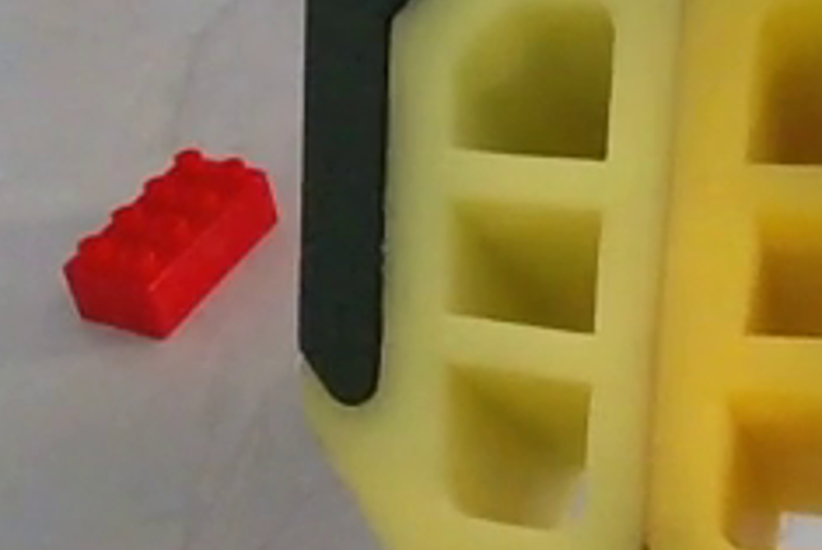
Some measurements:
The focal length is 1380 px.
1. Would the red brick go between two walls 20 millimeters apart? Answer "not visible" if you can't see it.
no
